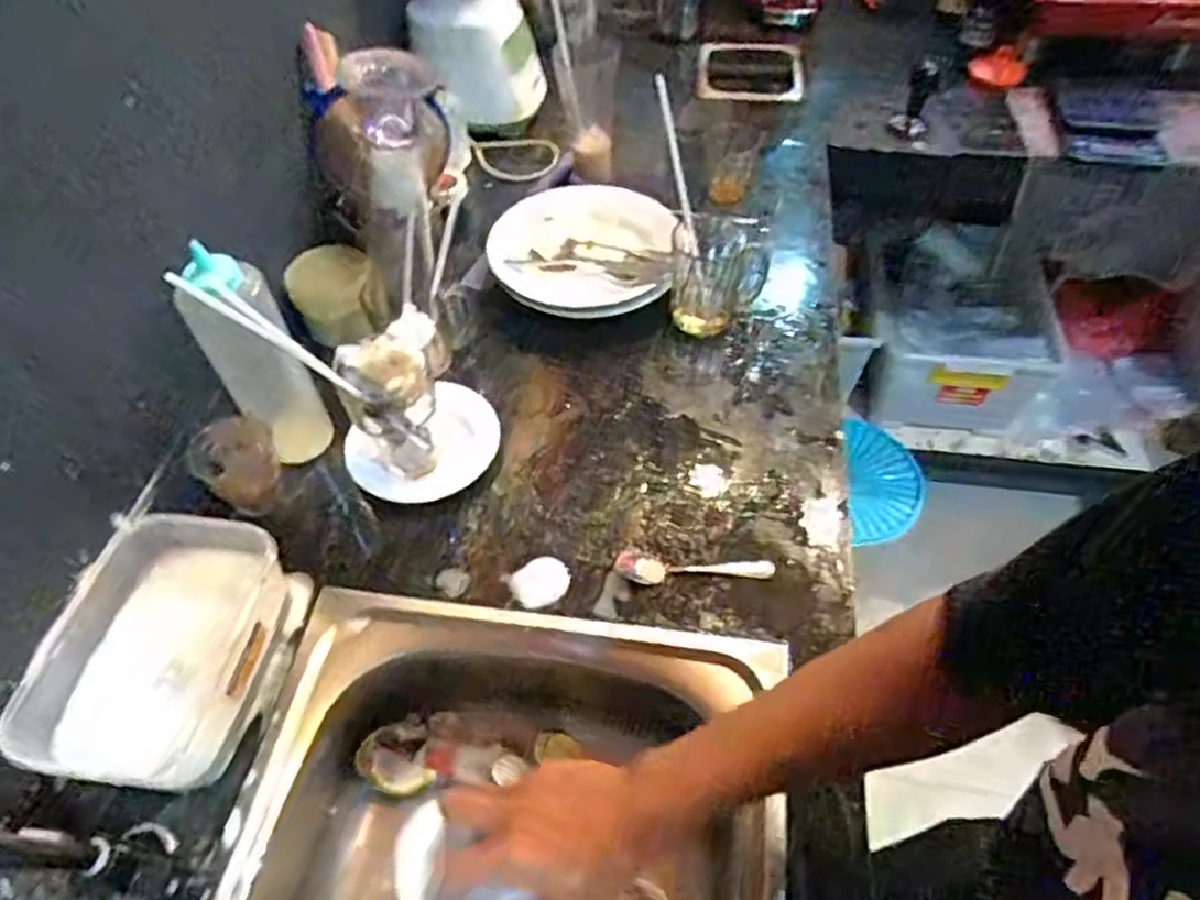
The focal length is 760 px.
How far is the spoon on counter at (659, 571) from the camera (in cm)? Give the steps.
Edge pixels: (613, 564), (771, 578)
Actual span ≈ 13.9 cm
Span in pixels = √((771 - 613)² + (578 - 564)²) = 159 px
Depth = focal length × actual span / span in pixels = 760 × 13.9 / 159 = 66.4 cm
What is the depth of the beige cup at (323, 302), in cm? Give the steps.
Edge pixels: (330, 244), (330, 348)
Actual span ≈ 11.5 cm
Span in pixels = 348 - 244 = 104 px
Depth = focal length × actual span / span in pixels = 760 × 11.5 / 104 = 84.0 cm
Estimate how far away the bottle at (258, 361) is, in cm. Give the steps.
Edge pixels: (190, 241), (321, 454)
Actual span ≈ 22.7 cm
Span in pixels = √((321 - 190)² + (454 - 241)²) = 250 px
Depth = focal length × actual span / span in pixels = 760 × 22.7 / 250 = 69.0 cm
